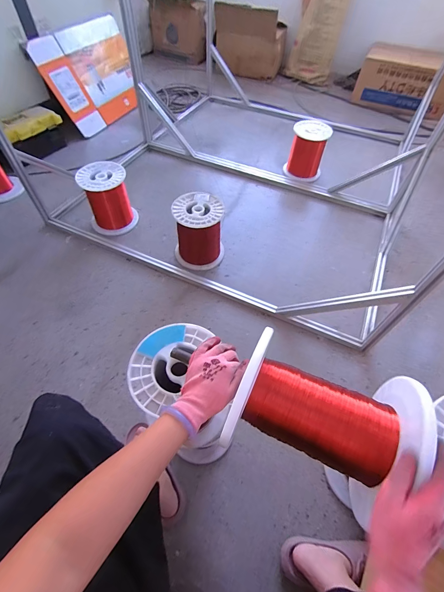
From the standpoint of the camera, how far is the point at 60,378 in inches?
35.44

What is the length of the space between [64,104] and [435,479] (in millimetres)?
2155

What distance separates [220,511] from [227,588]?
141 millimetres

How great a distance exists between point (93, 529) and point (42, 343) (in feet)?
2.73

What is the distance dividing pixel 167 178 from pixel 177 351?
4.391 feet

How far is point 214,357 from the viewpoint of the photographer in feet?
1.51

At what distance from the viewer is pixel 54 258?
3.902 feet

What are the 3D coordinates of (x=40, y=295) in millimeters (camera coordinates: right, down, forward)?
(-691, 0, 1081)

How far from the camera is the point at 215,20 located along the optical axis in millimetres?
2005

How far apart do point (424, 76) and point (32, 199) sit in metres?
2.49

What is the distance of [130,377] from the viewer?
481mm

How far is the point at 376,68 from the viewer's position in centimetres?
198.5

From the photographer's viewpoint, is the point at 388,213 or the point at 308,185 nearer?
the point at 388,213

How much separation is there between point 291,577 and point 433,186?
1.81 meters

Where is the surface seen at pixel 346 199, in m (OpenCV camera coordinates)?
(0.645, -0.502, 1.489)

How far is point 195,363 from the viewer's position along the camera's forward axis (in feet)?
1.51

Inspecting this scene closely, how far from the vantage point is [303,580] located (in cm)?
61.4

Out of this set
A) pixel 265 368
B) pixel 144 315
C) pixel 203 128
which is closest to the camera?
pixel 265 368

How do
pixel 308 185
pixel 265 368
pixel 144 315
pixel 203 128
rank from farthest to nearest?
pixel 203 128
pixel 308 185
pixel 144 315
pixel 265 368

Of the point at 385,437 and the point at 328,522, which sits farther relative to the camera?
the point at 328,522

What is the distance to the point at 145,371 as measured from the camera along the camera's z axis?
49.4cm

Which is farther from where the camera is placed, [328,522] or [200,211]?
[200,211]

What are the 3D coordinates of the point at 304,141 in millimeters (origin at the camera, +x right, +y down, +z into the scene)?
(421, -789, 1463)
